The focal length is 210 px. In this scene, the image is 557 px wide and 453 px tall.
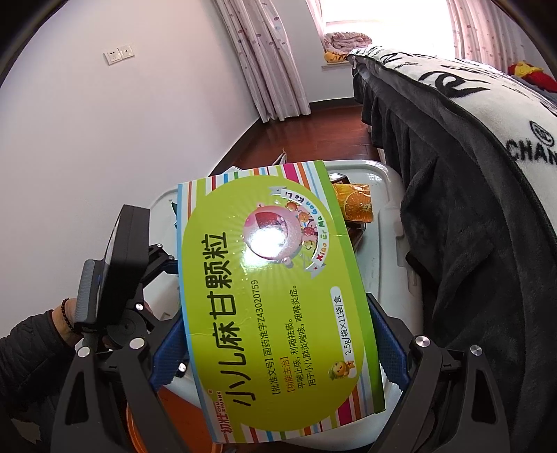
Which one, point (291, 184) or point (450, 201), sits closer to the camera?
point (291, 184)

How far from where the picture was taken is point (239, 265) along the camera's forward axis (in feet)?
0.296

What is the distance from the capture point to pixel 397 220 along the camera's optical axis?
0.265 meters

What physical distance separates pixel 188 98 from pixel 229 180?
1.308 meters

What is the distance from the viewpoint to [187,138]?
1.026m

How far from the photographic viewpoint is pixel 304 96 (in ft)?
5.150

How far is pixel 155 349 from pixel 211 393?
3.0 cm

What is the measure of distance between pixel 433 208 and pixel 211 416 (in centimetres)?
24.5

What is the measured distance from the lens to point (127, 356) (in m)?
0.055

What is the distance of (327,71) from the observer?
1445 mm

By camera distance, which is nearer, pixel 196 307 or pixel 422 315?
pixel 196 307

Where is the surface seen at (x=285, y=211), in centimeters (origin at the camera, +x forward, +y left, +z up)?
(10.0, -0.2, 1.4)

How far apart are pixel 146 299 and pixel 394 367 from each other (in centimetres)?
38.3

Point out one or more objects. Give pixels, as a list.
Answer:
- black-and-cream fleece blanket (469, 174)
- bright sunlit window (383, 17)

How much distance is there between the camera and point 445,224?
0.160m

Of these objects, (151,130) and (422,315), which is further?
(151,130)

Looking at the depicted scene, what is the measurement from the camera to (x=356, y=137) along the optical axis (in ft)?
4.029

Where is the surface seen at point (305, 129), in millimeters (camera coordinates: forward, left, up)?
(1526, -194, 891)
